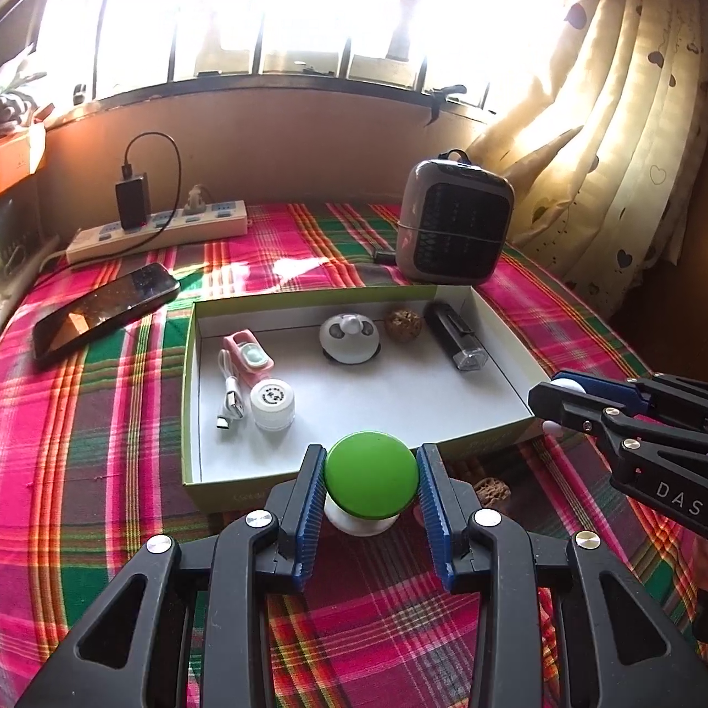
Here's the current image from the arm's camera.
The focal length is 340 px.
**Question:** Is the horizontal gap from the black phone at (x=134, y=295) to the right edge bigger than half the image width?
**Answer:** yes

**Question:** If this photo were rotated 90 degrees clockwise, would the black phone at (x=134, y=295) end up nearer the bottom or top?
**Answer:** top

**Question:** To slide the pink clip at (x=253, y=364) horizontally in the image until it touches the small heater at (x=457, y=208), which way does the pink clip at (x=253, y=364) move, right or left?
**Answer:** right

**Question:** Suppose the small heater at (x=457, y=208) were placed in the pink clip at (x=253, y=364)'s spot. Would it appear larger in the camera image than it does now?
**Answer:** yes

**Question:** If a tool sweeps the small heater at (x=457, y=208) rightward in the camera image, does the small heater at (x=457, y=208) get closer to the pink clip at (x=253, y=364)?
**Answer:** no

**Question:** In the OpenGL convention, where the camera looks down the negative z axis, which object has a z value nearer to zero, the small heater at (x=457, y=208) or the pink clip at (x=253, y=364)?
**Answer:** the pink clip

